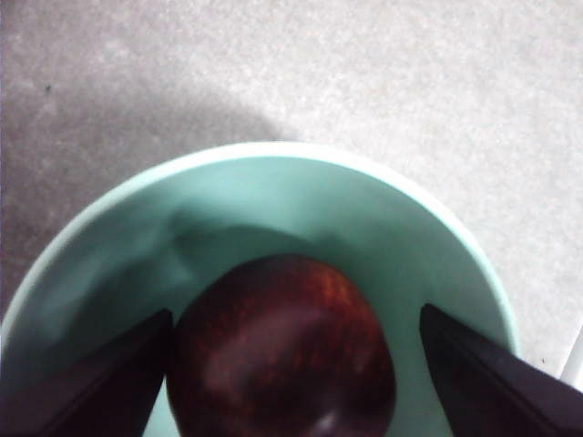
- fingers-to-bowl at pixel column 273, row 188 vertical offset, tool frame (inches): up: 1.4
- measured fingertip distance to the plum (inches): 1.2
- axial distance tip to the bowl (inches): 0.5
